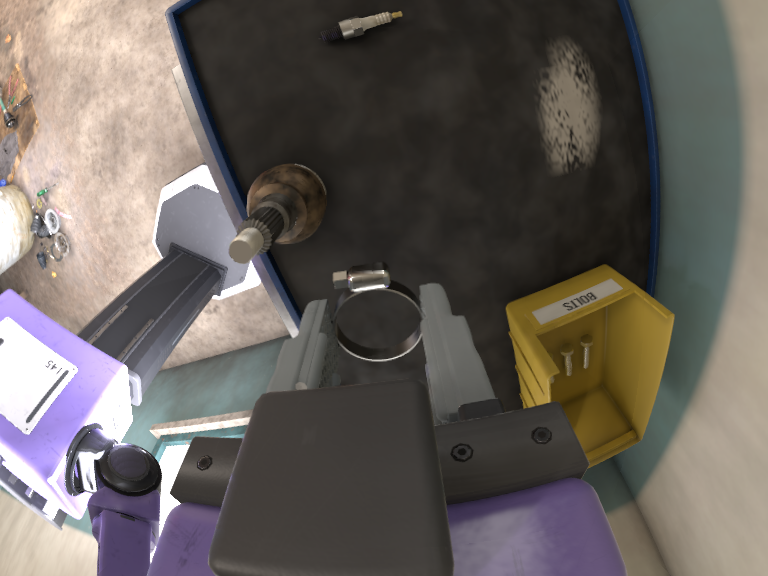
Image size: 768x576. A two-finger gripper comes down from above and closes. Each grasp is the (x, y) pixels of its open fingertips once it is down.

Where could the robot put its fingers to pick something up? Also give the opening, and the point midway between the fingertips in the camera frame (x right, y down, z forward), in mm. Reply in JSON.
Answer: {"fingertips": [[223, 200], [301, 251]], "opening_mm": 61, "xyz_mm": [-77, -39, 198]}

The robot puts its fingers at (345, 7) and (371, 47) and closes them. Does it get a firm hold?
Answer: Yes

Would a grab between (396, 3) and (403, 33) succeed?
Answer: Yes

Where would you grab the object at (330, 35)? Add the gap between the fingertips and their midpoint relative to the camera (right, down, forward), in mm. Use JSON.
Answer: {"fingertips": [[355, 9], [369, 45]], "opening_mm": 39, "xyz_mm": [-18, -224, 223]}

